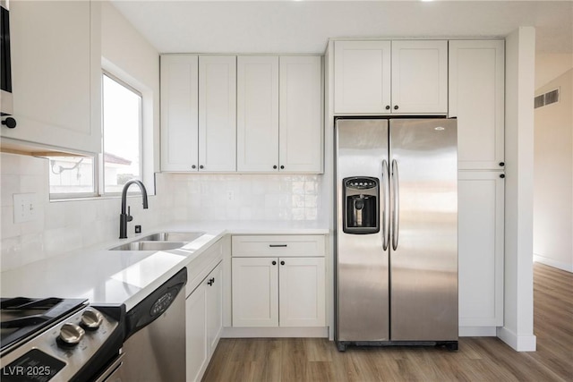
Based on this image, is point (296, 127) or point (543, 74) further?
point (543, 74)

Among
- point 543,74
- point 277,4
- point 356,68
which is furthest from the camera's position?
point 543,74

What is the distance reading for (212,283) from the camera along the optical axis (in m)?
2.27

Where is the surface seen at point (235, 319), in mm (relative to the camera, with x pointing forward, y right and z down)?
(2674, -425, 1065)

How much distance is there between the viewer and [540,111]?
17.4 ft

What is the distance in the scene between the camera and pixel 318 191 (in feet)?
10.6

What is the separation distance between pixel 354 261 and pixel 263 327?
0.97 metres

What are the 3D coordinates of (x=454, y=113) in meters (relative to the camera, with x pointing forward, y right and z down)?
(2.64, 1.37, -0.63)

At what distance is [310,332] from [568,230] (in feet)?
14.8

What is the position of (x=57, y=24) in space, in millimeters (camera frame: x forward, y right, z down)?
(1167, -824, -600)

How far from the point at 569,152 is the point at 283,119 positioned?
4552mm

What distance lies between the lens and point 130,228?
7.65ft

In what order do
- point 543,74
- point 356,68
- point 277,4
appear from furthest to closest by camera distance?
point 543,74 > point 356,68 > point 277,4

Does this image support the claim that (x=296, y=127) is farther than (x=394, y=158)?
Yes

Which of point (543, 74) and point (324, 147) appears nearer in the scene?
point (324, 147)

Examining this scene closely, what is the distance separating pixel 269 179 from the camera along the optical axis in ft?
10.6

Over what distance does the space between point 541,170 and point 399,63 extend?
14.1 feet

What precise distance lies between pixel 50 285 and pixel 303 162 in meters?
2.15

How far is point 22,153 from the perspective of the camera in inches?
53.5

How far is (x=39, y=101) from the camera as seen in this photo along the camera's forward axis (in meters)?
1.08

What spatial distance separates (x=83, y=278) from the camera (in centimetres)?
120

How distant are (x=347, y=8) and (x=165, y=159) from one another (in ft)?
6.36

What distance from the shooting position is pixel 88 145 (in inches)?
53.6
